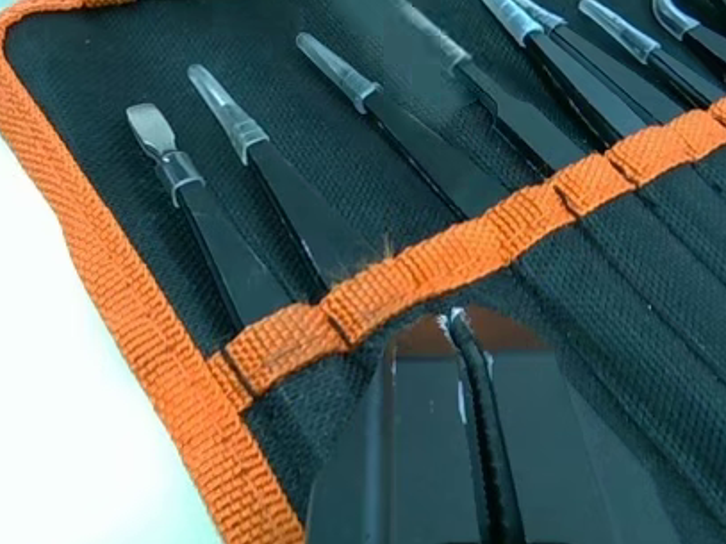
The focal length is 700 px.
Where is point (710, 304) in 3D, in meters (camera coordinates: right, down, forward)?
(0.059, 0.005, 0.117)

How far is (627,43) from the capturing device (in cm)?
16.0

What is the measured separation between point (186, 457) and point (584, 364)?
0.203ft

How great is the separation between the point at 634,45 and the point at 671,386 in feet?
0.292

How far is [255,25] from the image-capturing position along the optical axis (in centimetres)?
15.4

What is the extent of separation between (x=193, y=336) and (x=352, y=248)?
30 mm

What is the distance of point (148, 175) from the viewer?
12.7 cm

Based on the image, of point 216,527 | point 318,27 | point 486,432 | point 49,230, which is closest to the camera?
point 486,432

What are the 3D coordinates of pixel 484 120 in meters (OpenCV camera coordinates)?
(0.025, -0.031, 0.144)

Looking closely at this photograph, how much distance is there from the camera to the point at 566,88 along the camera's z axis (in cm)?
14.5

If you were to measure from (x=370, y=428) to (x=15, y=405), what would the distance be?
0.199 feet

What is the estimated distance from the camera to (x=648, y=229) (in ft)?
0.411

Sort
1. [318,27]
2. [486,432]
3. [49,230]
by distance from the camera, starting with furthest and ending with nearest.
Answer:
[318,27]
[49,230]
[486,432]

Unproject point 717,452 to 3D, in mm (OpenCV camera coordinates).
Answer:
(52, 26, 100)

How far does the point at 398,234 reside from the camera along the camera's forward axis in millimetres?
123

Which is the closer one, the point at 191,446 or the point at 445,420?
the point at 445,420

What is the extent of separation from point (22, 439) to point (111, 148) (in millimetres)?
54

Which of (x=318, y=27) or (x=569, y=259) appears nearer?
(x=569, y=259)

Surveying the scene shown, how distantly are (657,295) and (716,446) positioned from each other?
0.090 feet

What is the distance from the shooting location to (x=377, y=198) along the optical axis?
0.420 ft

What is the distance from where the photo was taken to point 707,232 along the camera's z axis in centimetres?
12.7

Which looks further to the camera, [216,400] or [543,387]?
[216,400]

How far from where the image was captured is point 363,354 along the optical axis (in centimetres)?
10.8
